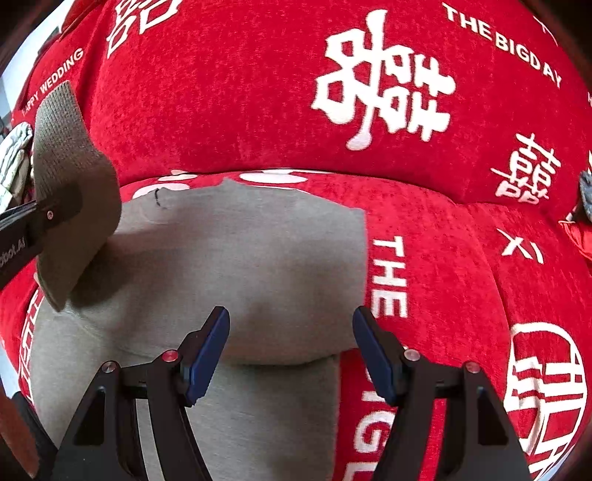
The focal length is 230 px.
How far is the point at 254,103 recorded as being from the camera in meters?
0.245

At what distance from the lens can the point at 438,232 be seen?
24.2cm

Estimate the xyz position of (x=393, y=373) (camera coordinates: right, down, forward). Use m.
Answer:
(0.037, 0.043, 0.067)

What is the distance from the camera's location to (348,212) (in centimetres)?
23.8

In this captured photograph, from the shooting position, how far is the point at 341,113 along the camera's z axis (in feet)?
0.783

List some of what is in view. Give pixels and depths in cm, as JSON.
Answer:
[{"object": "grey knit garment", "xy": [258, 252], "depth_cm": 21.8}]

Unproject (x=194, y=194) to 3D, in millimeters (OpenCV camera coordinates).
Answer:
(-141, -85, 305)

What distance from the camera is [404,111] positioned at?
0.719 feet

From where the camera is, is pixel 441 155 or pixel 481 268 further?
pixel 441 155

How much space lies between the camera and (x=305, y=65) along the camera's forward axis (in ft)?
0.675

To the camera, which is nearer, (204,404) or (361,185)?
(204,404)

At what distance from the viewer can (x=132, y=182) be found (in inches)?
15.36

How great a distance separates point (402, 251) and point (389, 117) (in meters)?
0.169

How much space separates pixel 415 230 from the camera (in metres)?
0.244

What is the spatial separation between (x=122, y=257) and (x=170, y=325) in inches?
5.22

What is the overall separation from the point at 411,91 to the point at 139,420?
1.466 ft

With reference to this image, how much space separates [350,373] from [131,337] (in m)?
0.192

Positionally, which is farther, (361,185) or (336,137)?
(361,185)
